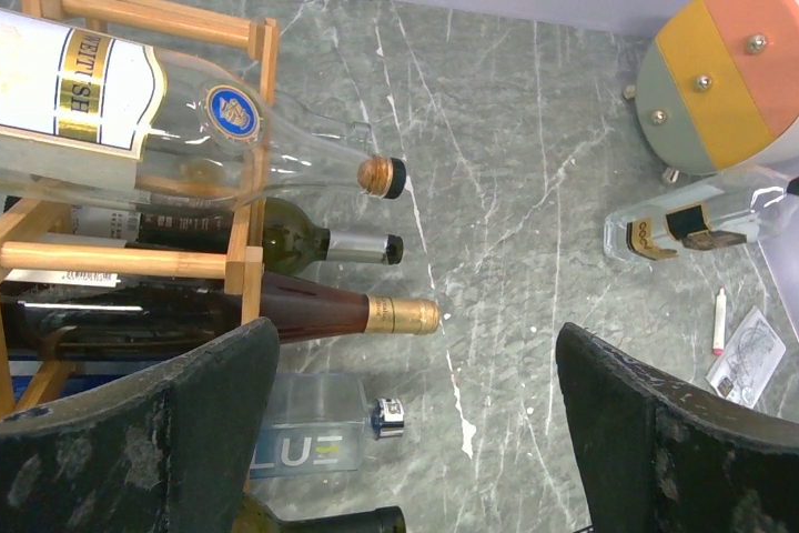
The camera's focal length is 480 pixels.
**Is the wine rack at 2,247 less or more of a hazard to an arm working on the left side of the view than to one on the right?**
more

**Would turning the camera to the left make the wine rack at 2,247 drift toward the edge of the frame?**
no

**Would the wine bottle at 113,122 sit on the right once the photo is rotated through 180 degrees?**
yes

